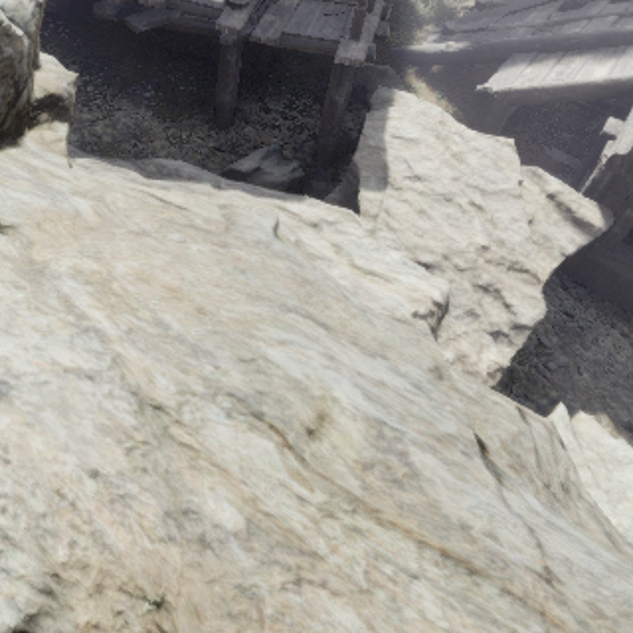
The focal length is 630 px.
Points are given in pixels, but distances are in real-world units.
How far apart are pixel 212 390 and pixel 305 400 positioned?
1.33ft

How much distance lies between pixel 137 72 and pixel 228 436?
12871mm

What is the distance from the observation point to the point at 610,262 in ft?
40.4

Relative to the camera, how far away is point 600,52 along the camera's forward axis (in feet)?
46.4

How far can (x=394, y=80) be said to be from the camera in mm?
15089

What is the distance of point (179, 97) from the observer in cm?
1227

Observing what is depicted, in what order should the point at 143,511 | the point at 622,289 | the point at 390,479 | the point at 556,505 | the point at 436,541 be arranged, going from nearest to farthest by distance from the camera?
the point at 143,511
the point at 436,541
the point at 390,479
the point at 556,505
the point at 622,289

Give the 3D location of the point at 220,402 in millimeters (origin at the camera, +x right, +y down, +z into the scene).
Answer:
(-358, 299, 2338)

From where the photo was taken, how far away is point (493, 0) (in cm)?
1931

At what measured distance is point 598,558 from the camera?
2.59 m

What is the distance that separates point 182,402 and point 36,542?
0.72 meters

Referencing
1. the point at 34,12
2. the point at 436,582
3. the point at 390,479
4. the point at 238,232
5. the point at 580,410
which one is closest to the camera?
the point at 436,582

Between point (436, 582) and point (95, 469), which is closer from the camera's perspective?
point (95, 469)

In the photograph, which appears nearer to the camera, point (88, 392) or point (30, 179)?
point (88, 392)

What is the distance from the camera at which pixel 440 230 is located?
32.3 feet

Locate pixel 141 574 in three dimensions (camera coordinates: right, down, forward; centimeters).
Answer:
(-46, 65, 171)

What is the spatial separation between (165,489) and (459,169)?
32.0 feet

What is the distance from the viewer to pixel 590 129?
16.6 m

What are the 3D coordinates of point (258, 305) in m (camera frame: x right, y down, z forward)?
(-0.30, -0.06, 3.19)

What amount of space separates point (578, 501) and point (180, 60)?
1274 cm

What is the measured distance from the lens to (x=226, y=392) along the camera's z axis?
7.85 feet

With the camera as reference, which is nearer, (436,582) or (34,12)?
(436,582)

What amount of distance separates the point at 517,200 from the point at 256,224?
7.32m
